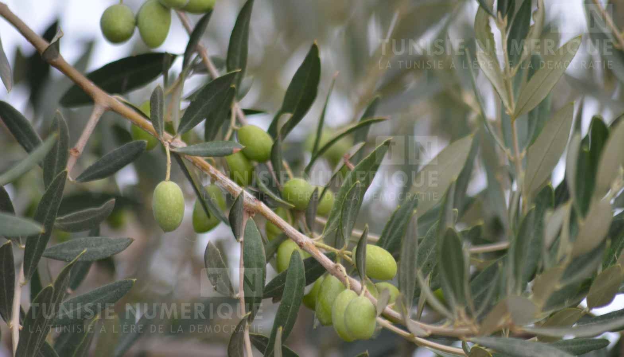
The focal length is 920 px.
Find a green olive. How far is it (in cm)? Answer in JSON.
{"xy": [168, 205], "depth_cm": 36.6}
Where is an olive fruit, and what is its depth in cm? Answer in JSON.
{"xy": [341, 313], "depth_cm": 33.5}
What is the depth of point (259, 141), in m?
0.405
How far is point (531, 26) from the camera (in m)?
0.407
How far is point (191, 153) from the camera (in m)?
0.370
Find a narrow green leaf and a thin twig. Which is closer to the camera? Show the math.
Narrow green leaf: pixel (120, 76), depth ≈ 44.4 cm
Thin twig: pixel (85, 135), depth ≈ 37.4 cm
Compare the depths: 37.4 < 44.4
Closer to the camera: thin twig
